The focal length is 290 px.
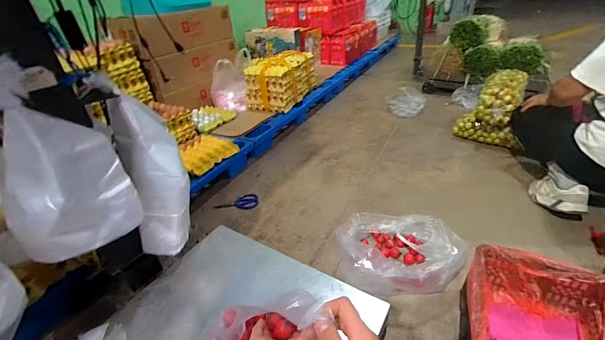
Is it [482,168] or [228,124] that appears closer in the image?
[482,168]

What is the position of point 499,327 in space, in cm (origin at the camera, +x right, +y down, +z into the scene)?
(53.4, 42.9, 79.3)

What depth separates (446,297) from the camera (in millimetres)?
907

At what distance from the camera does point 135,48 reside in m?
1.708

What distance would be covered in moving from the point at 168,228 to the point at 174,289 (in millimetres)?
166

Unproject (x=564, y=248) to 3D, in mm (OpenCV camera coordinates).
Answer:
(968, 291, 1077)

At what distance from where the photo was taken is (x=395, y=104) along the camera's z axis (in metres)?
2.105

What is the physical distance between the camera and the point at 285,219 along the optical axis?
4.119ft

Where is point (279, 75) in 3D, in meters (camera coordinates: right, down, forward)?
(-0.148, -0.611, 1.878)

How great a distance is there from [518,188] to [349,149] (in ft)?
2.733

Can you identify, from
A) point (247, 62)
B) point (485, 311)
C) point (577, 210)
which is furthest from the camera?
point (247, 62)

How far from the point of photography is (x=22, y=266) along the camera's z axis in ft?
1.982

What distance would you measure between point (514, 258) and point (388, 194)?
0.595 metres

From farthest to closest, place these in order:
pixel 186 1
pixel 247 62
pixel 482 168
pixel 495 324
pixel 247 62 > pixel 186 1 > pixel 482 168 > pixel 495 324

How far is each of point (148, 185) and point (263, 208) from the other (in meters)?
0.661

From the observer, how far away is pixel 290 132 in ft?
6.816

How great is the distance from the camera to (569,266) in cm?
74.3

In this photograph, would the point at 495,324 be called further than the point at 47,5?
Yes

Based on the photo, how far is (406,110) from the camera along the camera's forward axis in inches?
82.05

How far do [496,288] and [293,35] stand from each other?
243.3 cm

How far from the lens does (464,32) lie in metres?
2.178

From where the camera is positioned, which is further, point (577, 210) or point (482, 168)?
point (482, 168)

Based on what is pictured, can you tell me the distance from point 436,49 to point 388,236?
1909mm
